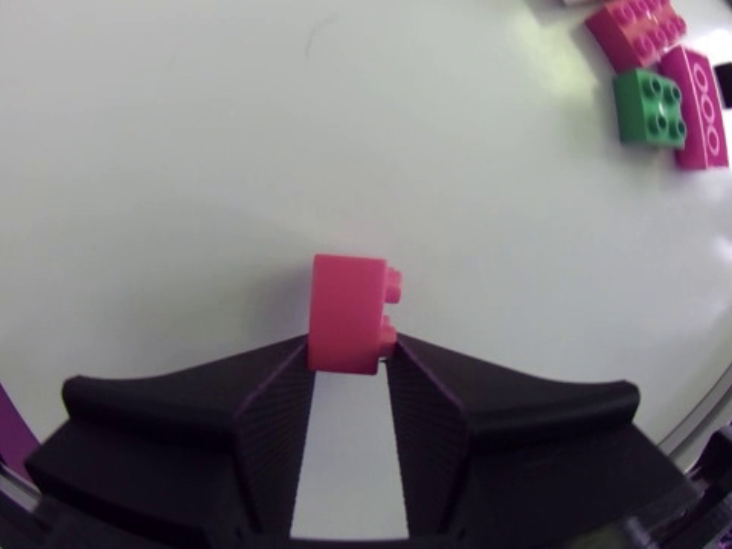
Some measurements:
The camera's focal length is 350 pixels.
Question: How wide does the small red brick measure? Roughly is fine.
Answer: around 22 mm

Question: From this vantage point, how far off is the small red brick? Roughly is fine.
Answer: around 98 mm

